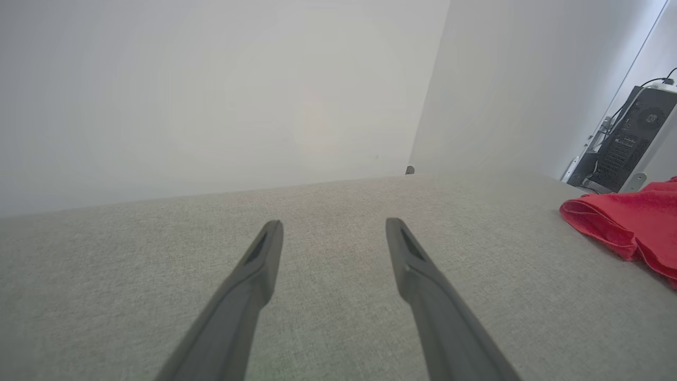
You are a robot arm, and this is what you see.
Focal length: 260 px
Between the garment near column 624, row 223 and the spot at column 119, row 293, what's closest to the camera? Answer in a sentence.
That's the spot at column 119, row 293.
farther from camera: the spot at column 444, row 157 than the spot at column 542, row 322? Reply YES or NO.
YES
The spot at column 254, row 367 — depth? Tell me briefly.
Approximately 0.136 m.
Estimate depth: the spot at column 300, row 329. Tell me briefly.
Estimated at 0.157 m.
How far is the garment near column 624, row 223 from the spot at column 148, row 43? Answer in a sentence.
I'd say 0.646 m.
Would you say the spot at column 148, row 43 or the spot at column 330, row 359 is farther from the camera? Answer in a sentence.
The spot at column 148, row 43 lies farther out.
